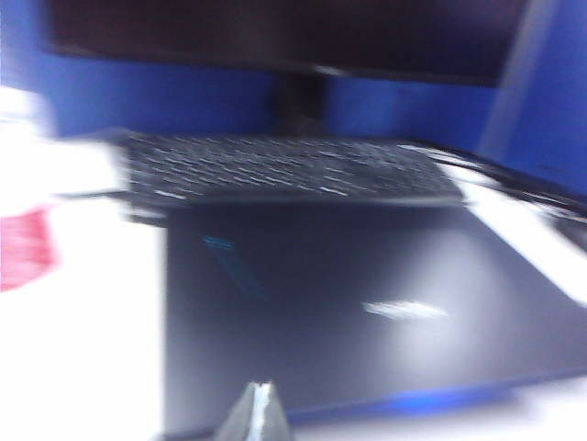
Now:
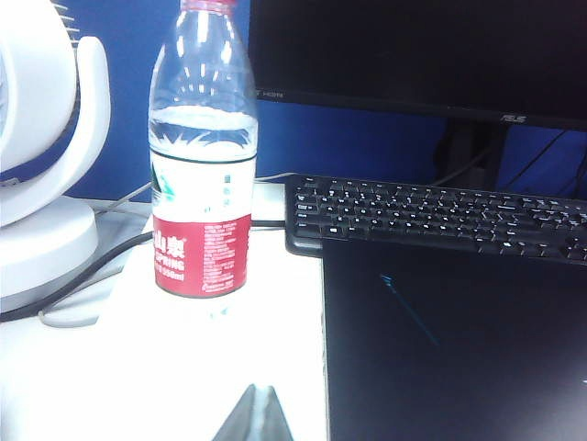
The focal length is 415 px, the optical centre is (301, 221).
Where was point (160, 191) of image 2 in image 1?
out of view
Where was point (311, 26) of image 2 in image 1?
out of view
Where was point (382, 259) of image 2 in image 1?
[218, 221]
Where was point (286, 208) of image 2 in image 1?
[118, 176]
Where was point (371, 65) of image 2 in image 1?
[187, 22]
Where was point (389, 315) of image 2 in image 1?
[221, 276]
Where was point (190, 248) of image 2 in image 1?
out of view
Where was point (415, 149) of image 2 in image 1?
[251, 101]
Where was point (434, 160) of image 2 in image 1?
[268, 112]
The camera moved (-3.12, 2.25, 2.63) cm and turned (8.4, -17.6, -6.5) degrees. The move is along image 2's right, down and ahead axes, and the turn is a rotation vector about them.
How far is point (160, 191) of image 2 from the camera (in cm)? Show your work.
Match in image 1: out of view, so can't triangulate
Estimated depth ≈ 24.4 cm
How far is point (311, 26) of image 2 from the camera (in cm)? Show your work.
Match in image 1: out of view, so can't triangulate
Estimated depth ≈ 41.6 cm
